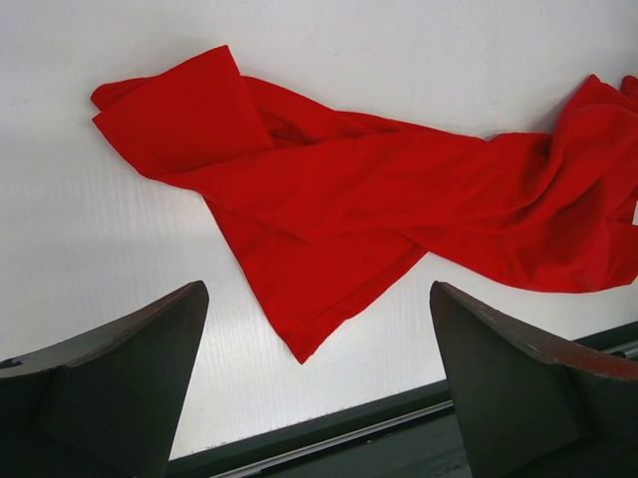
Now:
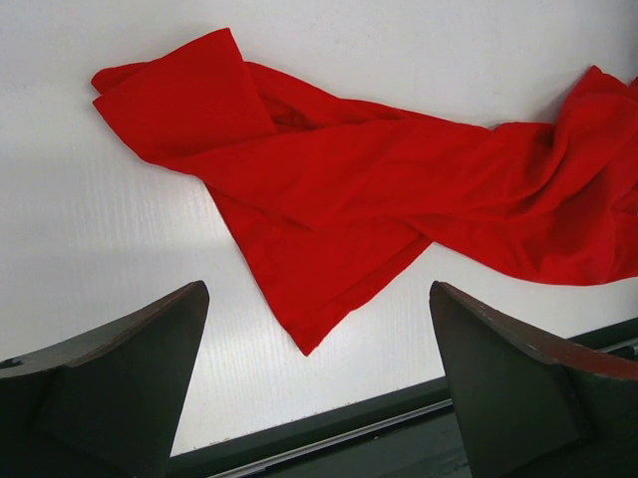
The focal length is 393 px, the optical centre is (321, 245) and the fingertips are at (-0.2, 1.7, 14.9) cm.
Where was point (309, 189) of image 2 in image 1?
[306, 203]
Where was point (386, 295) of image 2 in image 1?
[381, 303]
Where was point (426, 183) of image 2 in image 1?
[421, 195]
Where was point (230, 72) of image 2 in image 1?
[228, 88]
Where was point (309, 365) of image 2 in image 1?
[304, 372]
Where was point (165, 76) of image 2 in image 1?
[164, 92]
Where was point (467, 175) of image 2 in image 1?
[462, 187]
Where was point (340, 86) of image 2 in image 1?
[337, 97]
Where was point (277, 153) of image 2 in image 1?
[274, 168]
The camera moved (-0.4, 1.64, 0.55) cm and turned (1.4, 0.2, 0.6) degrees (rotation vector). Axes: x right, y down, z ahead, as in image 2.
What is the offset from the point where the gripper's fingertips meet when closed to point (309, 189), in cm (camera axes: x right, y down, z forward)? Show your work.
In image 1: (306, 203)
Lens distortion: small
With the camera's turn undone = (306, 203) rotated by (-1.4, -0.2, -0.6) degrees = (304, 213)
Shift in y = 213 − 189 = 24 px
Pixels from centre = 213 − 245 = -32 px
Depth = (focal length × move down − pixels from centre × move ahead) / shift = (393 × 1.64 − (-32) × 0.55) / 24 = (644.52 − (-17.6)) / 24 = 662.12 / 24 = 27.6 cm
Right of the camera = (x − centre x) × depth / focal length = (309 − 321) × 27.6 / 393 = -0.8 cm
Down from the camera = (y − centre y) × depth / focal length = (189 − 245) × 27.6 / 393 = -3.9 cm
From the fingertips = (right, down, depth) − fingertips = (-0.8, -3.9, 27.6) − (-0.2, 1.7, 14.9) = (-0.6, -5.6, 12.7) cm
Between the fingers? no
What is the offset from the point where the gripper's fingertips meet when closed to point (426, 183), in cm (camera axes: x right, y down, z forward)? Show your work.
In image 1: (421, 195)
Lens distortion: small
With the camera's turn undone = (421, 195) rotated by (-1.4, -0.2, -0.6) degrees = (419, 204)
Shift in y = 204 − 183 = 21 px
Pixels from centre = 204 − 245 = -41 px
Depth = (focal length × move down − pixels from centre × move ahead) / shift = (393 × 1.64 − (-41) × 0.55) / 21 = (644.52 − (-22.55)) / 21 = 667.07 / 21 = 31.8 cm
Right of the camera = (x − centre x) × depth / focal length = (426 − 321) × 31.8 / 393 = 8.5 cm
Down from the camera = (y − centre y) × depth / focal length = (183 − 245) × 31.8 / 393 = -5.0 cm
From the fingertips = (right, down, depth) − fingertips = (8.5, -5.0, 31.8) − (-0.2, 1.7, 14.9) = (8.7, -6.7, 16.9) cm
Between the fingers? no
